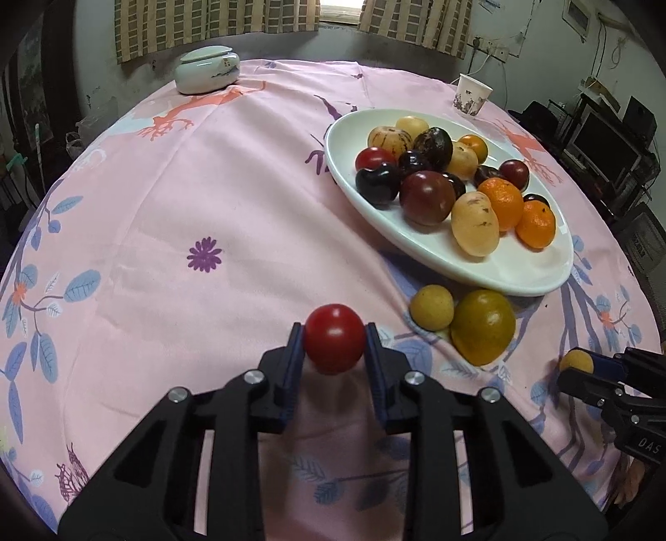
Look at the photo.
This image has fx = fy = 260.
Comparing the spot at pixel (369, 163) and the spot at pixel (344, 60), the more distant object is the spot at pixel (344, 60).
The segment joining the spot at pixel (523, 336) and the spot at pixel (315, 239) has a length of 165 millimeters.
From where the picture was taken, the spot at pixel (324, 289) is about 149 millimeters away.
